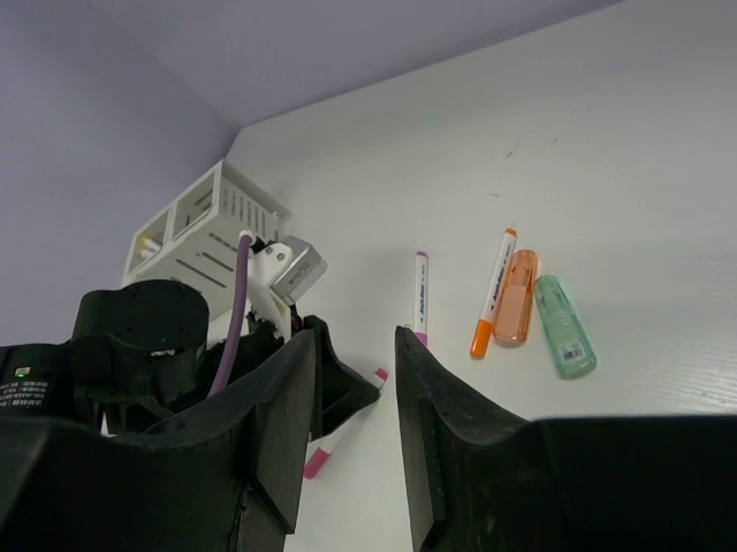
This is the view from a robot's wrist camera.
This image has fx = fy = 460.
Query: How far is the stubby orange marker at [519, 299] from where the fingertips are? Report lengths in cm.
Result: 24.7
Query: Say how far the tool tip is from the white organiser box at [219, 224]. Report lengths in cm.
Result: 42.8
Query: Which way must you shift to be aligned with the orange-ended pen at [493, 290]: left or right?
Result: right
Query: tcp to the magenta-ended pen at [420, 290] along the approach axis, how far
Report lengths in cm.
Result: 19.8
Query: How far is it from the fingertips to the mint-green marker at [564, 326]? Report lengths in cm.
Result: 23.3
